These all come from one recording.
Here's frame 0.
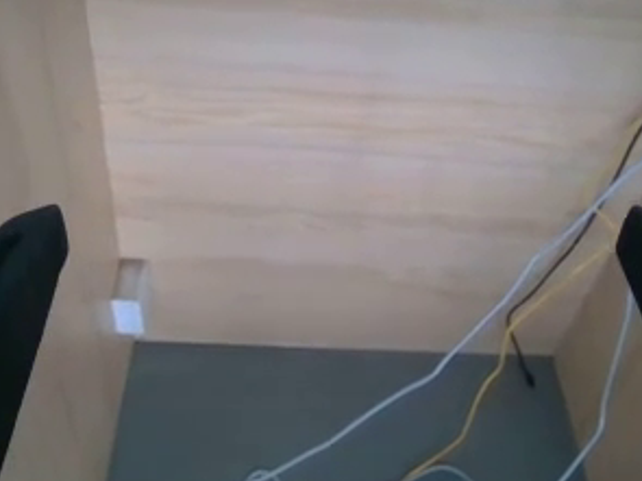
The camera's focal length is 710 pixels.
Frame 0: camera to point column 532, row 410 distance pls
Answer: approximately 1.187 metres
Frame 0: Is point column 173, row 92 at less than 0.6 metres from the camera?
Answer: no
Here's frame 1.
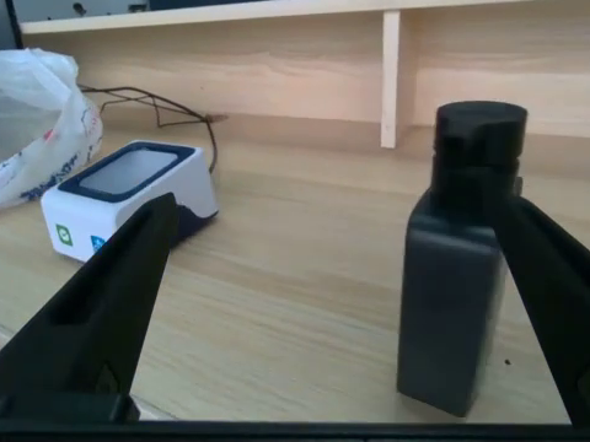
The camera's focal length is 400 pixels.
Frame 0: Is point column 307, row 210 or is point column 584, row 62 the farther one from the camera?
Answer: point column 307, row 210
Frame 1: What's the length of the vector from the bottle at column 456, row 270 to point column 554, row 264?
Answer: approximately 0.057 metres
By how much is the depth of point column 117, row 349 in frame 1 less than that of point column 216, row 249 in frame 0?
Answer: 0.962 metres
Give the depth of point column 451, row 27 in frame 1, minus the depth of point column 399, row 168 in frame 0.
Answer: -0.482 metres
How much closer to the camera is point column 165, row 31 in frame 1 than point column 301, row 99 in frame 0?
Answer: 0.166 metres
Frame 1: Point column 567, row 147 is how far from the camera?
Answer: approximately 0.430 metres
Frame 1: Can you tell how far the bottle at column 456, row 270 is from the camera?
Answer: approximately 0.144 metres
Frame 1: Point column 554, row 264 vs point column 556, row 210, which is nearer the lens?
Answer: point column 554, row 264
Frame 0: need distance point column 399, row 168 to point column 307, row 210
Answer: approximately 0.135 metres
